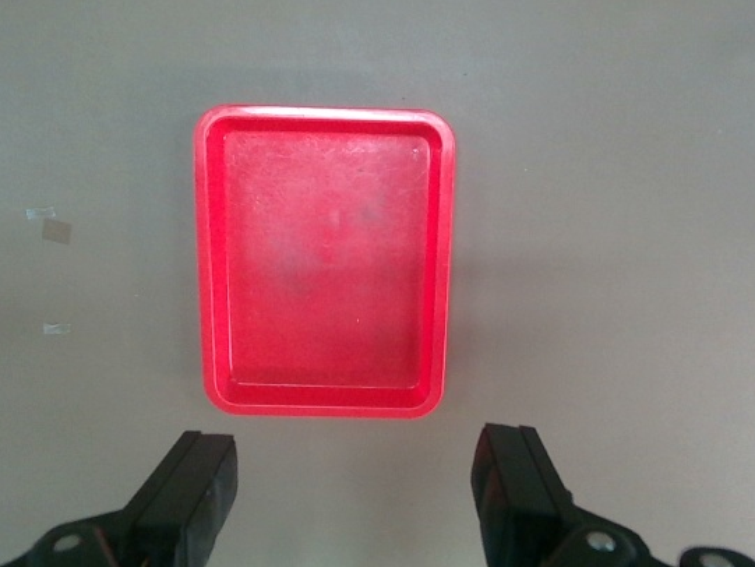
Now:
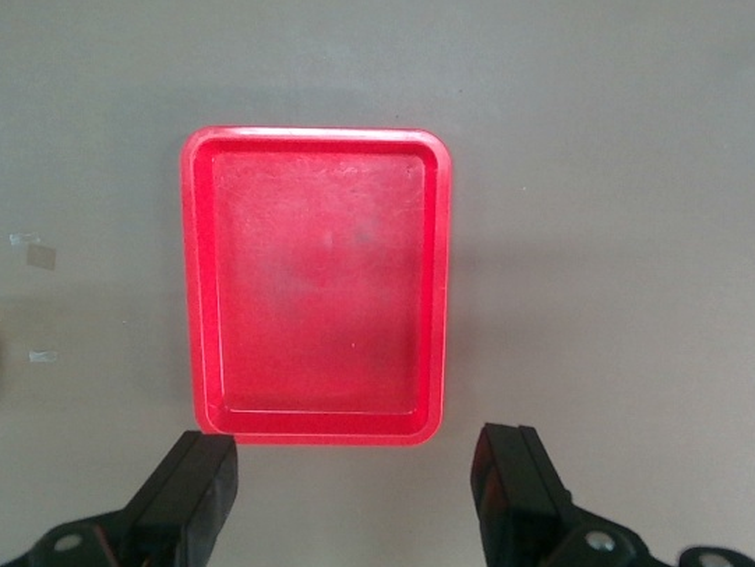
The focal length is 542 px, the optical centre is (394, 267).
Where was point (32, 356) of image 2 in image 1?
[46, 329]
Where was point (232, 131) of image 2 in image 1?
[244, 111]
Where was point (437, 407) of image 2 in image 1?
[439, 381]
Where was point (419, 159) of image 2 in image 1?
[424, 140]
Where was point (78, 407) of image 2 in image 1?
[90, 378]
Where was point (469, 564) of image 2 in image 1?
[468, 537]
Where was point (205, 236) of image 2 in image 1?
[217, 212]
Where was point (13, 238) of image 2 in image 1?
[29, 212]
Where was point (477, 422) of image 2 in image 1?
[478, 397]
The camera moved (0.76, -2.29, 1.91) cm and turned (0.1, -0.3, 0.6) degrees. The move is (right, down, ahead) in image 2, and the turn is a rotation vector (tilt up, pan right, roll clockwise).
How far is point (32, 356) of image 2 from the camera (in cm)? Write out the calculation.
In image 1: (46, 329)
Lens distortion: small
Without the rotation = (46, 329) rotated by (-0.1, 0.3, -0.6) degrees = (51, 333)
Parallax in y = 333 − 356 = -23 px
Pixels from centre = 333 − 267 = 66 px
Depth = (focal length × move down − pixels from centre × move ahead) / parallax = (542 × (-2.29) − 66 × 1.91) / (-23) = (-1241.18 − 126.06) / (-23) = -1367.24 / (-23) = 59.4 cm
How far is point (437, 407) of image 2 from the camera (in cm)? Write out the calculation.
In image 1: (439, 381)
Lens distortion: small
Without the rotation = (439, 381) rotated by (-0.1, 0.3, -0.6) degrees = (443, 382)
Parallax in y = 382 − 407 = -25 px
Pixels from centre = 382 − 267 = 115 px
Depth = (focal length × move down − pixels from centre × move ahead) / parallax = (542 × (-2.29) − 115 × 1.91) / (-25) = (-1241.18 − 219.65) / (-25) = -1460.83 / (-25) = 58.4 cm
